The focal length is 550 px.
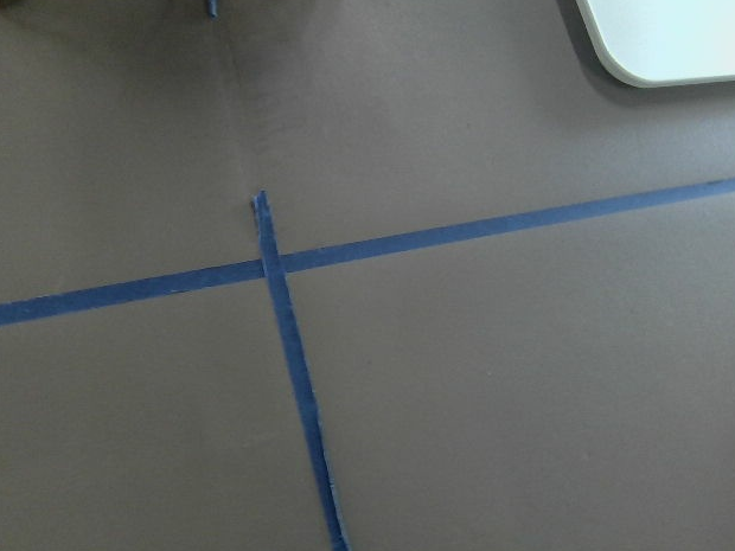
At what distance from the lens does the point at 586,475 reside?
29.7 centimetres

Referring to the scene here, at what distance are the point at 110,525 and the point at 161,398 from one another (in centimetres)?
5.6

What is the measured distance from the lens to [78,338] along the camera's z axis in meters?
0.254

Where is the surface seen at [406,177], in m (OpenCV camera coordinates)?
(0.022, -0.056, 0.316)

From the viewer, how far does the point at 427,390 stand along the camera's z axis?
28.7 cm

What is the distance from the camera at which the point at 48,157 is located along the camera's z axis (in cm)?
27.1

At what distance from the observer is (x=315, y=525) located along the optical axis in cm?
25.8

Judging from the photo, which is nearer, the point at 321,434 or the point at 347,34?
the point at 321,434

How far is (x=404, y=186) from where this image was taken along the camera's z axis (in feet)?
1.032

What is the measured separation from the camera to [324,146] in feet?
1.012

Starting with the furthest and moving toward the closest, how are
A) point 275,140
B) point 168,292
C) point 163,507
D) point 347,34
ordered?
point 347,34 → point 275,140 → point 168,292 → point 163,507

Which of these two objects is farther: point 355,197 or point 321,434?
point 355,197

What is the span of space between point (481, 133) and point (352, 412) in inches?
7.26

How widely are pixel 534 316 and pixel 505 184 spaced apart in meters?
0.081

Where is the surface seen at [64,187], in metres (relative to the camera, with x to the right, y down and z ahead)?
(-0.147, -0.043, 0.269)

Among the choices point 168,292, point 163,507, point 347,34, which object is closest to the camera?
point 163,507

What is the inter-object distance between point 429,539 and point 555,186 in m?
0.216

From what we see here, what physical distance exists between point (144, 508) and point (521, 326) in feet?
0.690

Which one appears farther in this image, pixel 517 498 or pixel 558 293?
pixel 558 293

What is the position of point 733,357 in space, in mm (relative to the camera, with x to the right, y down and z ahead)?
(228, 51, 340)

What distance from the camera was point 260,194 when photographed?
29.2 cm

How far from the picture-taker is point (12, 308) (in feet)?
0.821

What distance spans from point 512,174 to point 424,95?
2.82 inches
